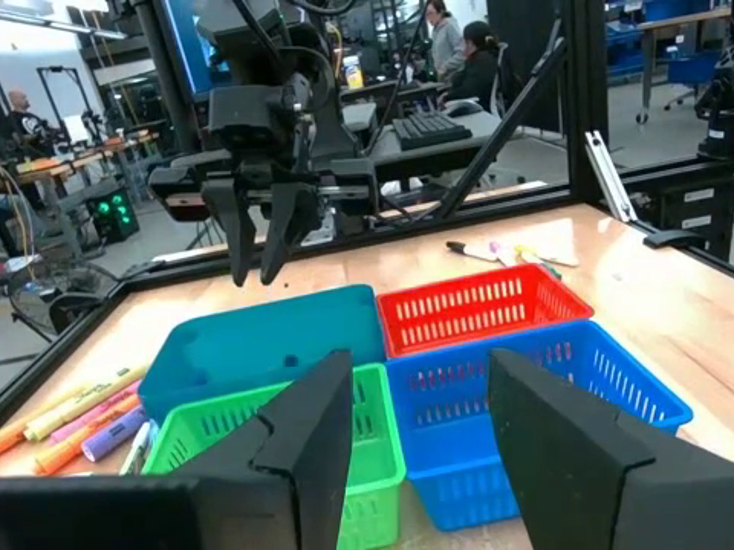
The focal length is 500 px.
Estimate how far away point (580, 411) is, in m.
0.074
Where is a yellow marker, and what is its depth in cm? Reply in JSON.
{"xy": [118, 381], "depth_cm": 47.0}
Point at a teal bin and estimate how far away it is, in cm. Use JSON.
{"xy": [248, 349], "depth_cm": 46.3}
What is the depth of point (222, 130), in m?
0.352
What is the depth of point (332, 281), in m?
0.649
